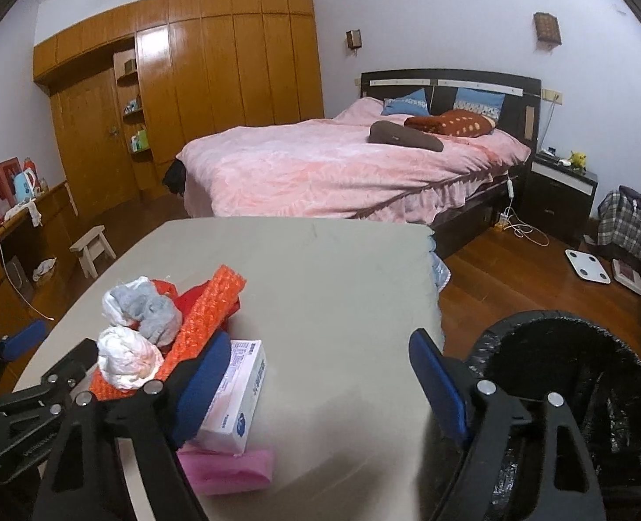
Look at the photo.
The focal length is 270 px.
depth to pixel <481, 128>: 132 cm
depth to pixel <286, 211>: 65 cm
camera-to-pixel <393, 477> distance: 14 cm
